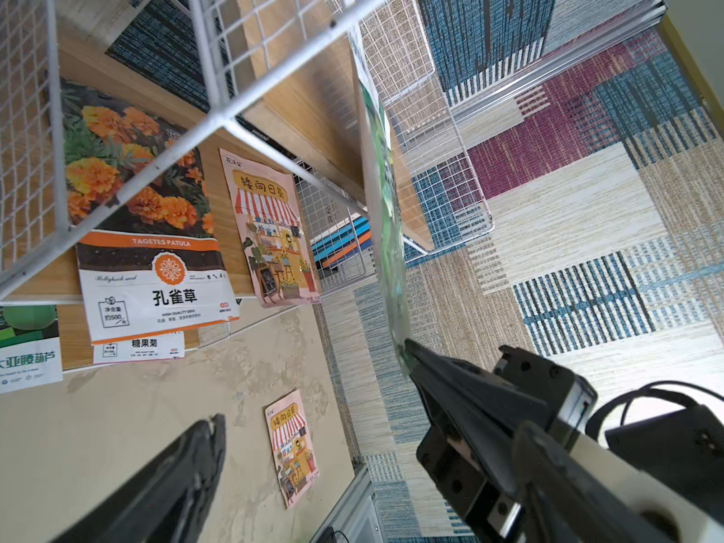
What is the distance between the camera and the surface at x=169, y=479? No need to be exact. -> 7cm
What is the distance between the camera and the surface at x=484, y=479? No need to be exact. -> 18cm
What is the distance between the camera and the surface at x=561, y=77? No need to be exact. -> 67cm
